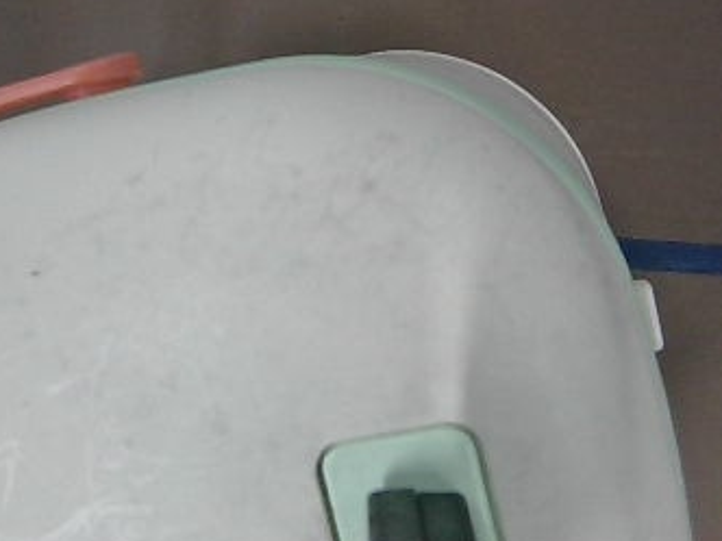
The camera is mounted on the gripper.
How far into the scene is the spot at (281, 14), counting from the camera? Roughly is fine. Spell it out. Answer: Three hundred twenty-eight millimetres
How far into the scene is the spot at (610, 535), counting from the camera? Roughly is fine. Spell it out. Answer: One hundred fifty-eight millimetres
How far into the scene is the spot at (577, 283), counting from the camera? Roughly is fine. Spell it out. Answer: One hundred fifty-four millimetres
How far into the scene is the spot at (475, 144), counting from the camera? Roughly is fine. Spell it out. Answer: One hundred fifty-six millimetres
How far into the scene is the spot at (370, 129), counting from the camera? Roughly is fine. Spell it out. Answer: One hundred fifty-three millimetres
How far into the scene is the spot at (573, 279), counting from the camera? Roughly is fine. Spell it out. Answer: One hundred fifty-four millimetres
